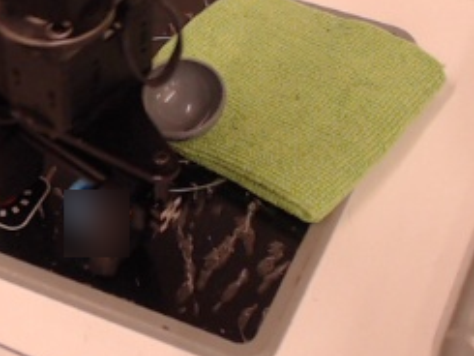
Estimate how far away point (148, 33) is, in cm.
40.4
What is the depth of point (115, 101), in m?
0.403
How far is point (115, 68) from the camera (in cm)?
39.8
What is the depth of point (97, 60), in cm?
38.7
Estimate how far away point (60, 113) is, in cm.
38.8
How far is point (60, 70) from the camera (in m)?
0.374
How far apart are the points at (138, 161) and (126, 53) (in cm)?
3.9
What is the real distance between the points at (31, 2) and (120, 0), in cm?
3.3
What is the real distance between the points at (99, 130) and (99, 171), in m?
0.019
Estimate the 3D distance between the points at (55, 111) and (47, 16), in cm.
4.0
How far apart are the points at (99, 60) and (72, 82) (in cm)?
1.3
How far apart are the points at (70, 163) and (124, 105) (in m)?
0.032
